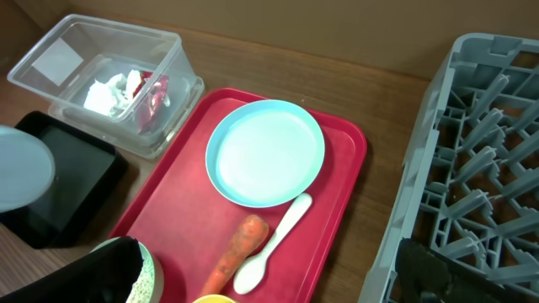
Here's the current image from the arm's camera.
The carrot or the plate located at (266, 146): which one is farther away from the camera? -> The plate
Is the plate located at (266, 146)'s width bigger than 40 centimetres? -> No
Please report the distance between the lens and the red tray. Measure in cm. Roughly is fine. Write numbers in words. -> Forty-one centimetres
